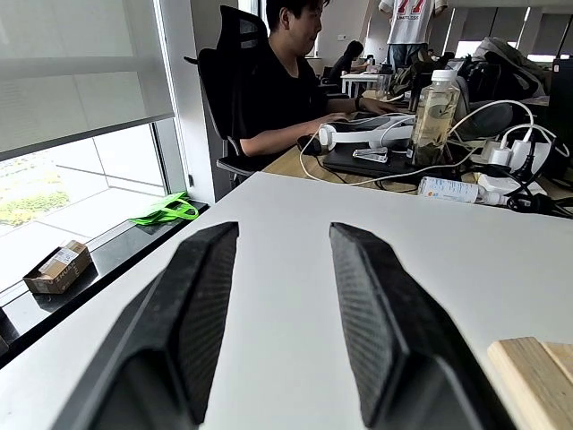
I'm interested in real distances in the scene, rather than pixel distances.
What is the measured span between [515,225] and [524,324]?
20.5 cm

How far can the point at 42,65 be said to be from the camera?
3.222 ft

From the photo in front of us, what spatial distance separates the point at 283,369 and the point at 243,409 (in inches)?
1.58

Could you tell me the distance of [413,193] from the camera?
50.3cm

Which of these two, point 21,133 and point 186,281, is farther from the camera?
point 21,133

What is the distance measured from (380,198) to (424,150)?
0.18 metres

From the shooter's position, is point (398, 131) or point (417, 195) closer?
point (417, 195)

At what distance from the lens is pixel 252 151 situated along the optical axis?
100.8 centimetres

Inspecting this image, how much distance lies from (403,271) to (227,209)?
1.345 ft

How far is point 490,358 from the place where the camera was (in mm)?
222

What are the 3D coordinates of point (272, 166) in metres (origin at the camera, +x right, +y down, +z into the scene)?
(-0.029, -0.134, 0.645)

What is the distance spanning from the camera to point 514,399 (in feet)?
0.62

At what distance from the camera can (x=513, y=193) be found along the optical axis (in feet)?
1.50

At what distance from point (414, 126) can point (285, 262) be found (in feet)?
1.42

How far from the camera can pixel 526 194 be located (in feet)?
1.46

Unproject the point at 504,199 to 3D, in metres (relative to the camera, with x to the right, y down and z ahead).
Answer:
(0.369, -0.038, 0.456)

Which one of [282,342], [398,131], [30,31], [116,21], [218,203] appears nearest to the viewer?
[282,342]

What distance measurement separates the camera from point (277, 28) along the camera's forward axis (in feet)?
3.23

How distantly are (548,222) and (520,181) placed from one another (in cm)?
9.6

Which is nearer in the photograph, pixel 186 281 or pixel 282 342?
pixel 186 281

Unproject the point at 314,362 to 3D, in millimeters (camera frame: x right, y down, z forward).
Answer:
(24, 114, 221)

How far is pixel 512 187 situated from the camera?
47.3 cm

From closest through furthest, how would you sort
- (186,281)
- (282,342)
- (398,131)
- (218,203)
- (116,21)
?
(186,281), (282,342), (218,203), (398,131), (116,21)
